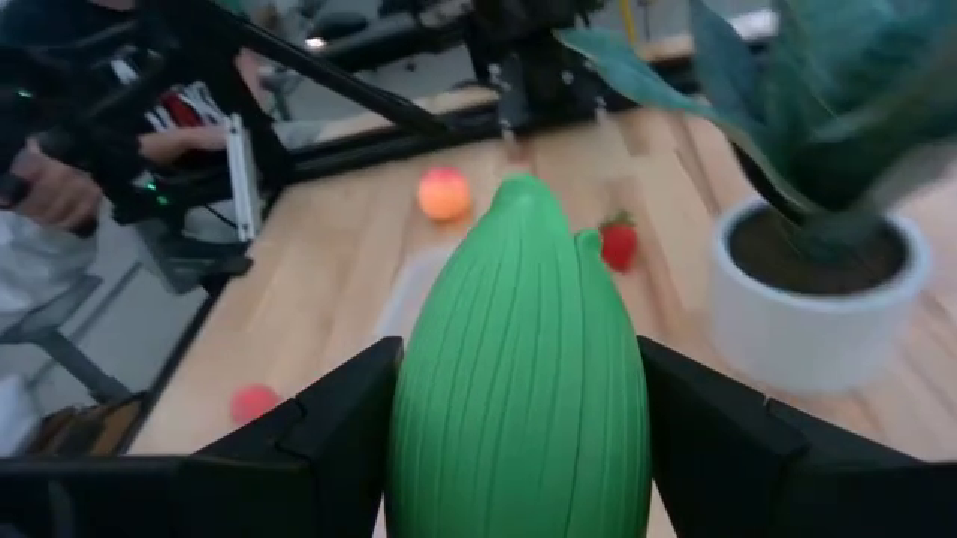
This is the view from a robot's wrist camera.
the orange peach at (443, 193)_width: 49 mm
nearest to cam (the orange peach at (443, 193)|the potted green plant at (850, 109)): The potted green plant
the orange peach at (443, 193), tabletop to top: 43 mm
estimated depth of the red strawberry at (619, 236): 365 mm
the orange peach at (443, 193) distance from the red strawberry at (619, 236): 176 mm
